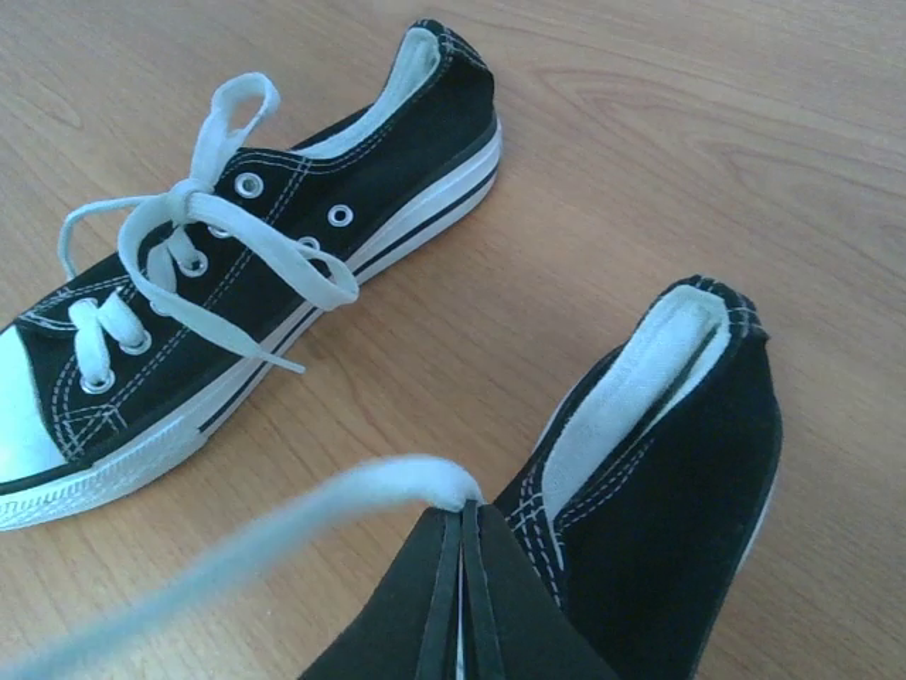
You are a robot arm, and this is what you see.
Operator: Laying a cloth over one half of the frame, left or right, which half leaves the metal eyelet at column 249, row 184 covered?
Robot: left
Operator: Scanning this photo from top to bottom, which do you reach first, the shoe at column 136, row 357 or the metal eyelet at column 249, row 184?
Robot: the metal eyelet
Operator: If this photo were flipped upside down, would the metal eyelet at column 249, row 184 appear below the white sole at column 177, row 435?
Robot: yes
